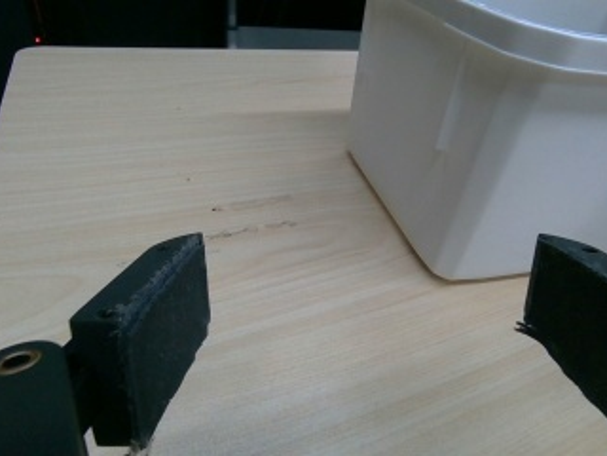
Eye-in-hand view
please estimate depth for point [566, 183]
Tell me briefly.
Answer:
Somewhere near 194 mm.
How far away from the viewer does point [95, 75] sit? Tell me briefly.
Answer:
Close to 401 mm.
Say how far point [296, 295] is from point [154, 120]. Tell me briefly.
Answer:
Somewhere around 212 mm.
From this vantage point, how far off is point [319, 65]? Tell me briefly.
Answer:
487 mm.
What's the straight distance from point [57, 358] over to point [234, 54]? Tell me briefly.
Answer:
About 478 mm, straight-line.
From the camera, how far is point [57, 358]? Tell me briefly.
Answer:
65 mm from the camera.
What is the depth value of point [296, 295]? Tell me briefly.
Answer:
Somewhere near 213 mm.
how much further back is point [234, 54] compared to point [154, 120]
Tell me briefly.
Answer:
It's 143 mm deeper.
